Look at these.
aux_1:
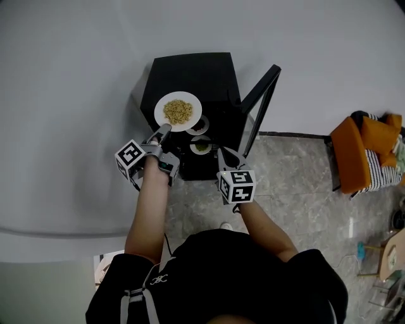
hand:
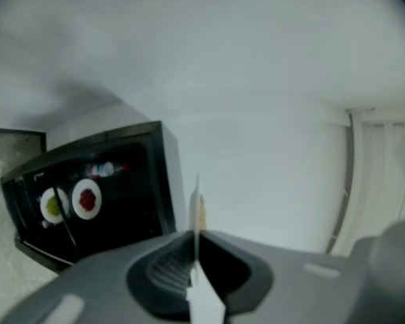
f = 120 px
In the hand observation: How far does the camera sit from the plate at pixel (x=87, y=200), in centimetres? 33.0 centimetres
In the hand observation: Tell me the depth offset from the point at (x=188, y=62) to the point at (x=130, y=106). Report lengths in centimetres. 15.8 centimetres
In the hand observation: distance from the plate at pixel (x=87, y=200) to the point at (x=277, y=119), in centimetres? 103.2 centimetres
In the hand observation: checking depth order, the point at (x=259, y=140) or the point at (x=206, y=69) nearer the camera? the point at (x=206, y=69)
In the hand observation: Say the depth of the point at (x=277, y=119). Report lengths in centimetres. 65.1 centimetres
